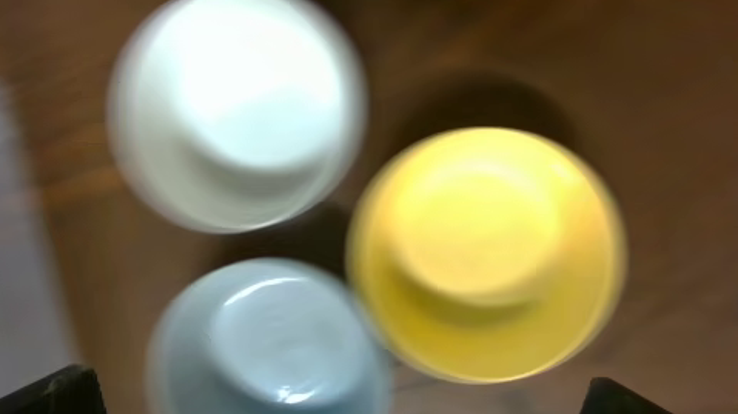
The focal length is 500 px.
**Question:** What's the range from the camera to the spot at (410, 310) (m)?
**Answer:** 0.276 meters.

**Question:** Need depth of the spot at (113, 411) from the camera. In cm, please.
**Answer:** 30.0 centimeters.

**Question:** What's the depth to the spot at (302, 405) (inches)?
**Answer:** 11.4 inches.

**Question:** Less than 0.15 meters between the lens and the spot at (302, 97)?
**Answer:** Nope.

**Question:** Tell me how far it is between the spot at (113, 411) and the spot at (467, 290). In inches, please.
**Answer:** 9.2 inches.

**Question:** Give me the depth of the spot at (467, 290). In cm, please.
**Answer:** 28.1 centimeters.

